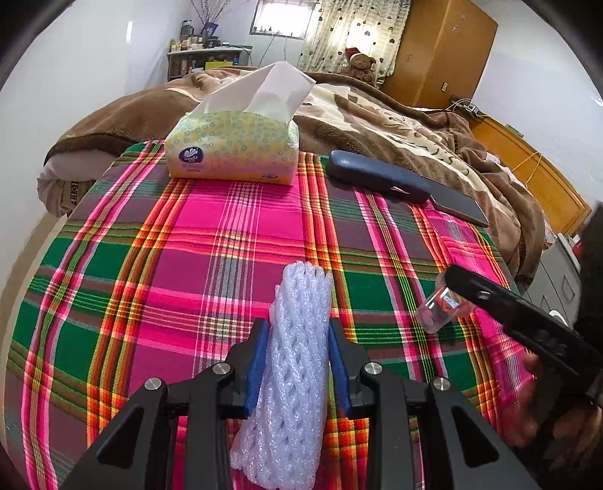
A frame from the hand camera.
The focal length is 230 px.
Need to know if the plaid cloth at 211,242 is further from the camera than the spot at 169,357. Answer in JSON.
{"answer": true}
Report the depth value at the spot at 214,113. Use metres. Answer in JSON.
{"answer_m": 0.187}
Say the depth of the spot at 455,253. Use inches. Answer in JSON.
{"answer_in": 9.0}
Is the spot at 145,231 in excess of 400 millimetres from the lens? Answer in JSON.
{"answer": false}
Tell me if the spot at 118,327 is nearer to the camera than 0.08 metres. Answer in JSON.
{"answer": false}
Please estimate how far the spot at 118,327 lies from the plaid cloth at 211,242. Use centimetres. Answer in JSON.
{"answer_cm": 9.4}
